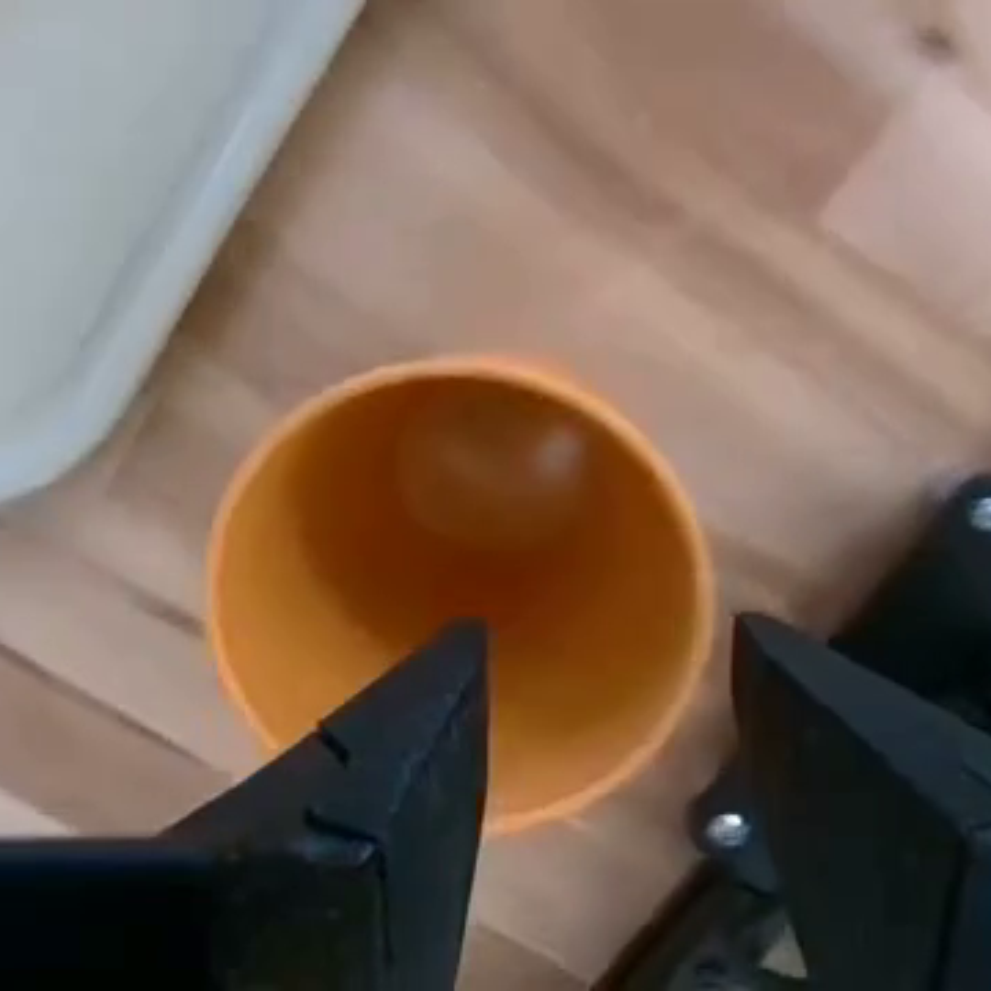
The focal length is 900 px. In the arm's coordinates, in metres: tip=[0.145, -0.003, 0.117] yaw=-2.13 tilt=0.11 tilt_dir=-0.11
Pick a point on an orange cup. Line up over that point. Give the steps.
Orange cup: at (455, 494)
Spot straight below the gripper: (602, 444)
Offset right in the image ≈ -0.039 m
Offset up in the image ≈ -0.014 m
Image right, in the arm's axes = (cos(yaw), sin(yaw)) = (cos(-2.13), sin(-2.13)) = (-0.531, -0.848)
Image up, in the arm's axes = (-sin(yaw), cos(yaw)) = (0.848, -0.531)
Move = offset right × image right + offset up × image up = -0.039 × (-0.531, -0.848) + (-0.014) × (0.848, -0.531) = (0.009, 0.041) m
Goal = tip + move = (0.145, -0.003) + (0.009, 0.041) = (0.154, 0.038) m
Distance to move = √(0.009² + 0.041²) = 0.042 m
Lined up before the move (within 0.02 m)? 0.042 ≥ 0.02, so no
